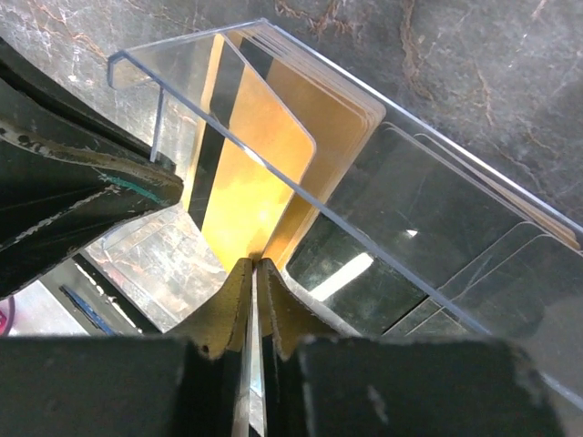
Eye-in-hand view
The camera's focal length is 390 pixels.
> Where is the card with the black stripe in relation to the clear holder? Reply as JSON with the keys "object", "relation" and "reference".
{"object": "striped card", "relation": "in", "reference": "clear holder"}
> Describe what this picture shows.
A gripper's dark fingers reach toward an orange card with a black stripe in a clear holder, which rests on a grey, marbled surface.
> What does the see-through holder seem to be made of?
Clear plastic
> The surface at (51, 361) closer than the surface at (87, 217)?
yes
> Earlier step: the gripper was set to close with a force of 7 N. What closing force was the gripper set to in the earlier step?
The gripper was set to close with a force of 7 N.
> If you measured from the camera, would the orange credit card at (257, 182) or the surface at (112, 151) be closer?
surface at (112, 151)
